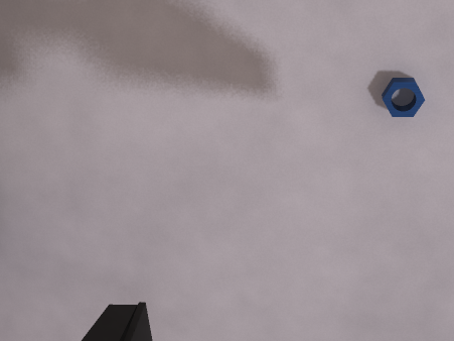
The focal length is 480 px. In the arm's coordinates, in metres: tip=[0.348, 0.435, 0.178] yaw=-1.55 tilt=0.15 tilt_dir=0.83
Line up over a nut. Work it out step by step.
Nut: pixel (408, 108)
Going straight down, the gripper lands at: (347, 153)
Error right in the picture ≈ 0.027 m
Error up in the picture ≈ 0.025 m
Picture right, in the arm's axes = (cos(yaw), sin(yaw)) = (cos(-1.55), sin(-1.55)) = (0.021, -1.000)
Picture up, in the arm's axes = (-sin(yaw), cos(yaw)) = (1.000, 0.021)
Move = error right · picture right + error up · picture up = 0.027 · (0.021, -1.000) + 0.025 · (1.000, 0.021) = (0.026, -0.026) m
New position = tip + move = (0.348, 0.435) + (0.026, -0.026) = (0.374, 0.409) m
Length of the move = √(0.026² + (-0.026)²) = 0.037 m
Lined up already (within 0.02 m)? 0.037 ≥ 0.02, so no
